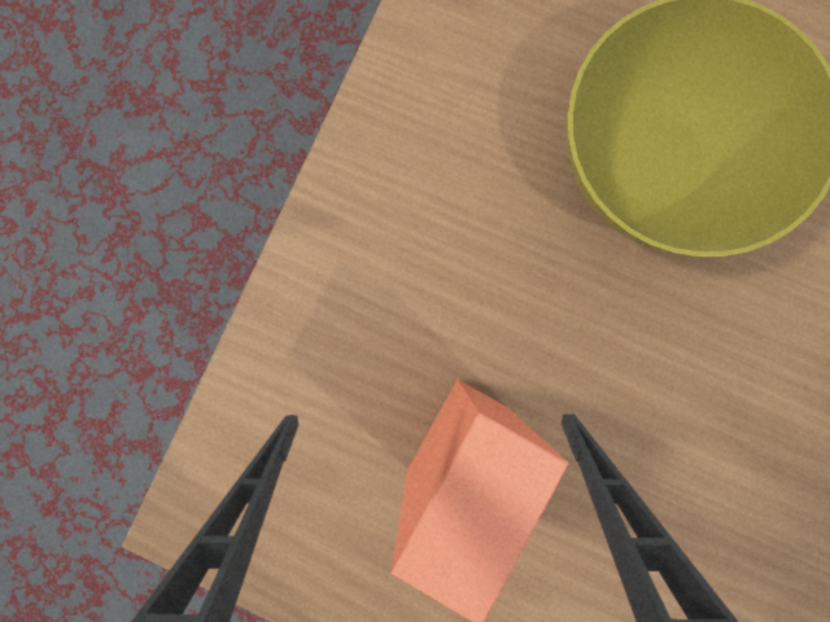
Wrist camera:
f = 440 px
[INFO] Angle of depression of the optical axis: 86°
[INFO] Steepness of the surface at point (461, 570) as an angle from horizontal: 0°
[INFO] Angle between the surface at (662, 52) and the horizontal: 57°
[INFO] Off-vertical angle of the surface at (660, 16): 13°
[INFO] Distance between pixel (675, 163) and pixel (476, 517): 11.3 inches
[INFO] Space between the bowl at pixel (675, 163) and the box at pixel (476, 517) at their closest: 5.1 inches
